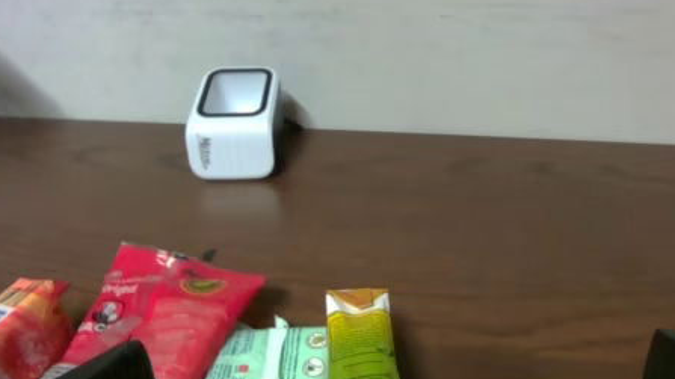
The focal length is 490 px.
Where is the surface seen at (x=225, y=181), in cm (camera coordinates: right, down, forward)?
(-11.5, -0.8, 53.1)

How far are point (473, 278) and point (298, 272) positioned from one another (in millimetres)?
136

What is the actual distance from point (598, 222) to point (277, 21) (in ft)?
1.367

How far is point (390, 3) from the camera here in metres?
0.549

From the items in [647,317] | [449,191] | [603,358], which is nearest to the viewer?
[603,358]

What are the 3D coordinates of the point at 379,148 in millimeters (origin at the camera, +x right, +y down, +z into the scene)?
(52, -48, 583)

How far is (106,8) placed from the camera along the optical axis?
24.77 inches

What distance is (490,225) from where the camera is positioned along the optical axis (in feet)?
1.402

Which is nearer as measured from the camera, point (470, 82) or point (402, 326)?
point (402, 326)

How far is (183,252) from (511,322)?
10.54 inches

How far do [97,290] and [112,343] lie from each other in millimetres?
109

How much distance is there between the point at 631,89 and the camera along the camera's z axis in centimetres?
53.2

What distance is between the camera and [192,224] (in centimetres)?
46.2

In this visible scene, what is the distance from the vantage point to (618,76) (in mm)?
529

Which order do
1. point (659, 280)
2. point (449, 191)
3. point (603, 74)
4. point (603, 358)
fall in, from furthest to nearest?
point (603, 74) > point (449, 191) > point (659, 280) > point (603, 358)

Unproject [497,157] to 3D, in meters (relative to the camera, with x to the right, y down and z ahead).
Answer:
(0.183, -0.036, 0.545)

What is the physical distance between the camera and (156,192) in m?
0.519

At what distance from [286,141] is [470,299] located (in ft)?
1.119

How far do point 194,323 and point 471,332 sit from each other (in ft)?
0.576

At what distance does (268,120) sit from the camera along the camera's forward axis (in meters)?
0.507

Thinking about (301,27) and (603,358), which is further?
(301,27)

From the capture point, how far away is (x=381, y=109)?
2.013ft

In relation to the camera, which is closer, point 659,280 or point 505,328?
point 505,328
